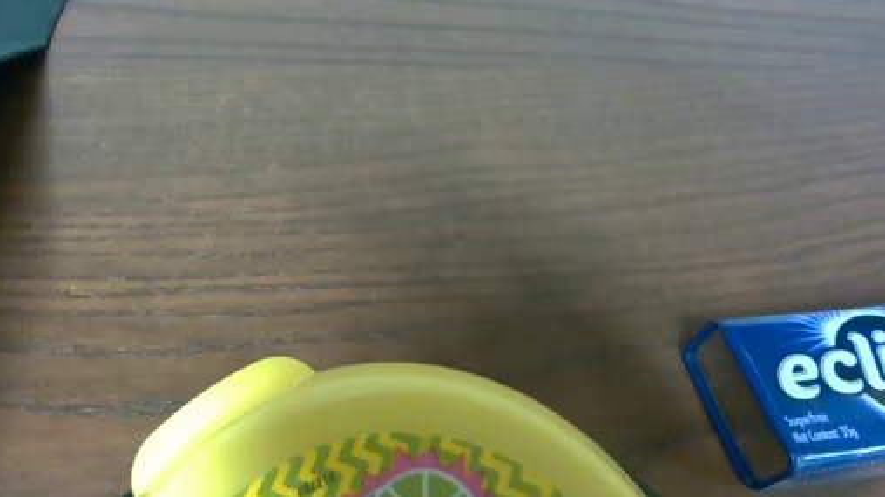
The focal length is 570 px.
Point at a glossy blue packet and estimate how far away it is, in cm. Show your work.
Pixel: (819, 381)
Endpoints: (811, 313), (826, 475)
Apparent size = √((826 - 811)² + (475 - 313)²) = 163 px
True size ≈ 4.0 cm
Depth = focal length × true size / apparent size = 570 × 4.0 / 163 = 14.0 cm
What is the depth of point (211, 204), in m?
0.185
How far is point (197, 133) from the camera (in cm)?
20.4
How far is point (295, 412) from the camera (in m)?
0.065
